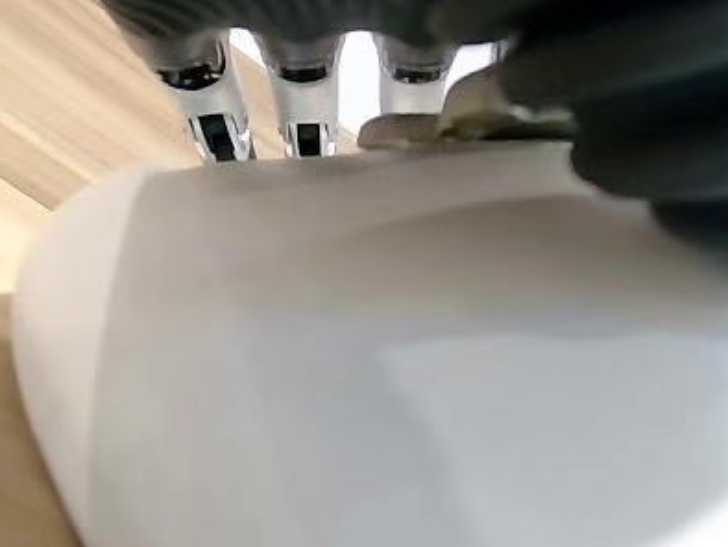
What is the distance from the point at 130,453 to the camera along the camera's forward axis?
0.067 metres

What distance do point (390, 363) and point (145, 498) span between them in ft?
0.110

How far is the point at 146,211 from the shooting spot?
88 millimetres

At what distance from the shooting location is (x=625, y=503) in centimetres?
6.0

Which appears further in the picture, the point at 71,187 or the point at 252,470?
the point at 71,187

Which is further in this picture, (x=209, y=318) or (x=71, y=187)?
(x=71, y=187)

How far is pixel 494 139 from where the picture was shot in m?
0.081

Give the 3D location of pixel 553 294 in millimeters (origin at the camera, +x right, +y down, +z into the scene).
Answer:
(23, 3, 68)

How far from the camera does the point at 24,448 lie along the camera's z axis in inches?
2.82

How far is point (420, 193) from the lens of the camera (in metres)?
0.077

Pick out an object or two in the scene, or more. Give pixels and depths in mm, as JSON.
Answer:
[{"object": "slipper", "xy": [442, 459], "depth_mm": 62}]

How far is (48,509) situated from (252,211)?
0.047 m

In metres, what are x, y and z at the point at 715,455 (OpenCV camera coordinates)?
(0.039, 0.020, 0.062)

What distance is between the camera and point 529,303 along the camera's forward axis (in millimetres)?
68

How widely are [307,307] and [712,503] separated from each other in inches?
2.01

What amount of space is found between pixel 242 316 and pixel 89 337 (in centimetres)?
2.2

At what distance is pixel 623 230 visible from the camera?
69mm
